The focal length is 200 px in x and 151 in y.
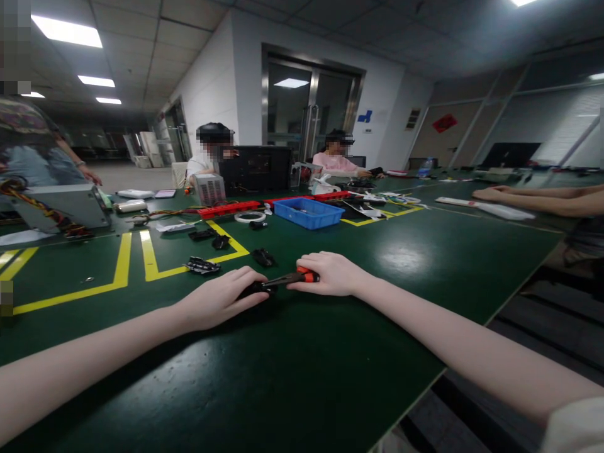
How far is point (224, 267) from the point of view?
0.365m

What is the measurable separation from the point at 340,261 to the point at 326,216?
11.21 inches

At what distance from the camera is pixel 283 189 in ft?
3.477

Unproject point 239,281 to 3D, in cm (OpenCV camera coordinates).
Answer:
(-8.9, 10.3, 27.5)

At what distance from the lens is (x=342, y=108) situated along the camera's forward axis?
3.853m

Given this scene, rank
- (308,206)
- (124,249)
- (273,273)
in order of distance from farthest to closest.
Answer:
1. (308,206)
2. (124,249)
3. (273,273)

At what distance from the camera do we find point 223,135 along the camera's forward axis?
109.7 cm

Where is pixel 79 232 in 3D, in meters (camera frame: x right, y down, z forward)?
(-0.550, 0.022, 0.414)

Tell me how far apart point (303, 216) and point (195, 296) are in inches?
15.88

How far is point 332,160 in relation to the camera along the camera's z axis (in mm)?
1936

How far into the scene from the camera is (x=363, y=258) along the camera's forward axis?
1.357m

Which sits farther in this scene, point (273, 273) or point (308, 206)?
point (308, 206)

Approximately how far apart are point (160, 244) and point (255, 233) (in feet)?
0.780

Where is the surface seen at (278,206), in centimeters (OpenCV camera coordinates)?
(-7.9, -8.8, 66.0)

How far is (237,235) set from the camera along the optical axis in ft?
1.702

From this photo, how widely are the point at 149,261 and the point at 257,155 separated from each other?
2.441ft

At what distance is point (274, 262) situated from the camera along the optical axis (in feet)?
1.326

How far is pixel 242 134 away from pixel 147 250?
2978mm

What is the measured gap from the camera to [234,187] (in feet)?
3.225

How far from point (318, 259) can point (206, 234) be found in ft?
1.061

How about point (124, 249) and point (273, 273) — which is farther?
point (124, 249)

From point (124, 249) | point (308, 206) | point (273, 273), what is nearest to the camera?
point (273, 273)
